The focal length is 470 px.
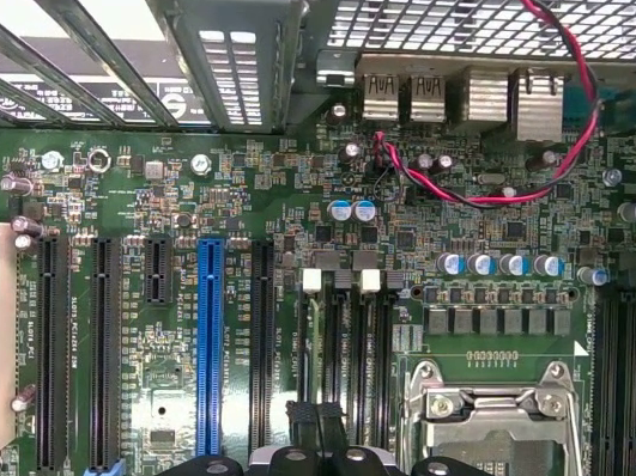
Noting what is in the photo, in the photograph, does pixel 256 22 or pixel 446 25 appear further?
pixel 446 25

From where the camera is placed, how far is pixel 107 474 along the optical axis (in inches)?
6.88

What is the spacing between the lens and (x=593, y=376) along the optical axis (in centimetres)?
20.6

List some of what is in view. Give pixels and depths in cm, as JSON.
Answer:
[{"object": "square silver chip socket", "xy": [490, 427], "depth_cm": 19.3}, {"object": "green main board", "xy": [149, 187], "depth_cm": 18.7}]

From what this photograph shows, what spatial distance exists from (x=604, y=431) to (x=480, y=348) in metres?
0.064

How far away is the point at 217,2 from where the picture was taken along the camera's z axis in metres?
0.083

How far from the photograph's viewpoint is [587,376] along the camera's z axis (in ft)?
0.674

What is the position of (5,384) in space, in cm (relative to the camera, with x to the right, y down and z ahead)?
(-12.0, 5.6, 17.3)

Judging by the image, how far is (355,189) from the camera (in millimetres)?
195

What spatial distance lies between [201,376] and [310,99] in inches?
4.63

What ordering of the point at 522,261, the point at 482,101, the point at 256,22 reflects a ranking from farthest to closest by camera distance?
the point at 522,261
the point at 482,101
the point at 256,22

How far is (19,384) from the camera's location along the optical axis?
0.180 m

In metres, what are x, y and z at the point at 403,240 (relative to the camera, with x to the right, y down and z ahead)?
(0.035, 0.001, 0.197)

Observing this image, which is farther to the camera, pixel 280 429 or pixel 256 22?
pixel 280 429

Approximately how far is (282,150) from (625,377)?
0.174 metres

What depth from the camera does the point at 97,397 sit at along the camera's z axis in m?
0.181

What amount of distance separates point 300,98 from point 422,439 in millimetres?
147

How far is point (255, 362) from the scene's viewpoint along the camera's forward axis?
0.621 feet
